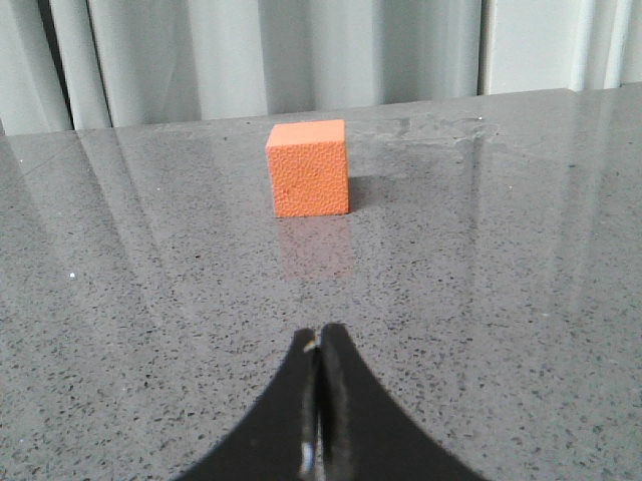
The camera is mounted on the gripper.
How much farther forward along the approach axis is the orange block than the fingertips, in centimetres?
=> 26.5
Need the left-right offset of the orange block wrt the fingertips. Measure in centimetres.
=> 1.3 left
